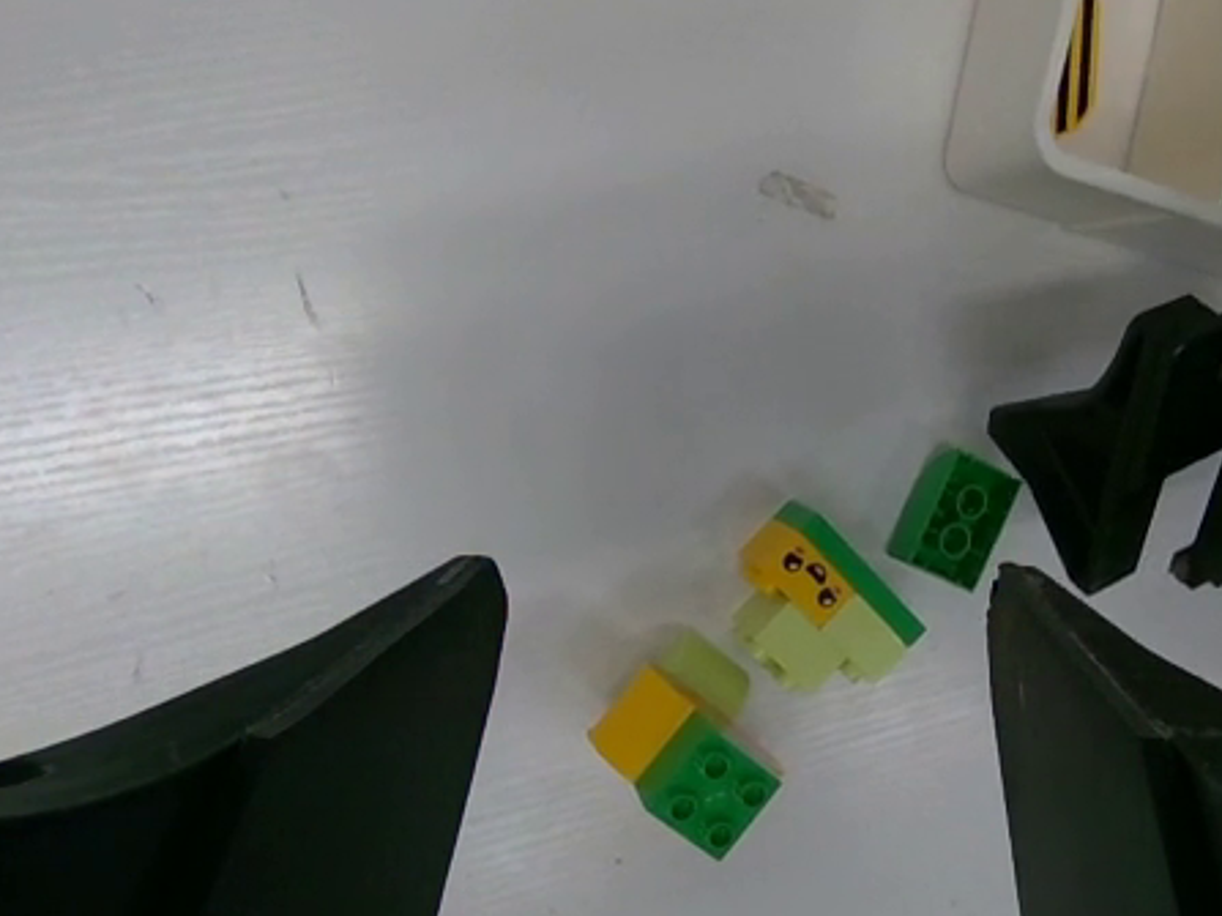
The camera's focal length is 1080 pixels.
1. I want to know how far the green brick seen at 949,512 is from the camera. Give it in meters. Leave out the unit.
0.412
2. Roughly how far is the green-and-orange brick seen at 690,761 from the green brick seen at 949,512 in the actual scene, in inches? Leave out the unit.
5.7
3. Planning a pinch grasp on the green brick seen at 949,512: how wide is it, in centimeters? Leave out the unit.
3.9
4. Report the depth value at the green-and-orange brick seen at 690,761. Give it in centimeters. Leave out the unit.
32.9
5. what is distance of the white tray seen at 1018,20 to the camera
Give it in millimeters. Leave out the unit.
358
